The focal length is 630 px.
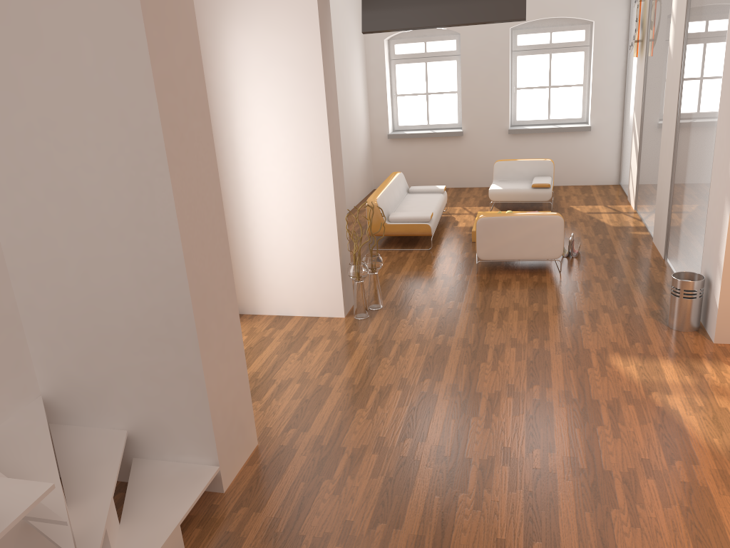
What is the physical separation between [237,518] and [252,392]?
4.64 feet

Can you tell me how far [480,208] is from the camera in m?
9.80

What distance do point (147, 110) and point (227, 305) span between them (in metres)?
1.21

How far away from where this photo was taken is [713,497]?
3.39m

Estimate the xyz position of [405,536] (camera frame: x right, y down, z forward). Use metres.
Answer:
(0.21, 1.36, 3.28)

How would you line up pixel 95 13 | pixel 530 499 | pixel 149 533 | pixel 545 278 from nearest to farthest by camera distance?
pixel 95 13 < pixel 149 533 < pixel 530 499 < pixel 545 278

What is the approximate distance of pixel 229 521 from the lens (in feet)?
11.4

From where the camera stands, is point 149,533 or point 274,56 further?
point 274,56

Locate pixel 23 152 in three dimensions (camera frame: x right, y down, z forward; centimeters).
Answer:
(-176, -63, 326)

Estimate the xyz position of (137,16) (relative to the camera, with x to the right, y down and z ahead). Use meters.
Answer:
(-1.03, -1.17, 2.87)

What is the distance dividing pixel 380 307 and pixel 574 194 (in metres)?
5.43

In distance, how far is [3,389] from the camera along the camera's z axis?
3.54m

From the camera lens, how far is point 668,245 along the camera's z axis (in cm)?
688

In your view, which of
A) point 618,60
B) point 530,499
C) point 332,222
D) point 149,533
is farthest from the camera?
point 618,60

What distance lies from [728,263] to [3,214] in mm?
4947

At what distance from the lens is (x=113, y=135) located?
3.10 m

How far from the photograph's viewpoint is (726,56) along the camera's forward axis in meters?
4.87

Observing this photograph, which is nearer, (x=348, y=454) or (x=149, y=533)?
(x=149, y=533)

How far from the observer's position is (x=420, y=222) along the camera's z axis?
7.87 m

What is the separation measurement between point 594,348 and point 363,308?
2085 millimetres

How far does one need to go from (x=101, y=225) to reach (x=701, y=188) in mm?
4923

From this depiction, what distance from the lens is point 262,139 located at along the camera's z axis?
5.68m

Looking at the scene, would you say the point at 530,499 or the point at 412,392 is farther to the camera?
the point at 412,392
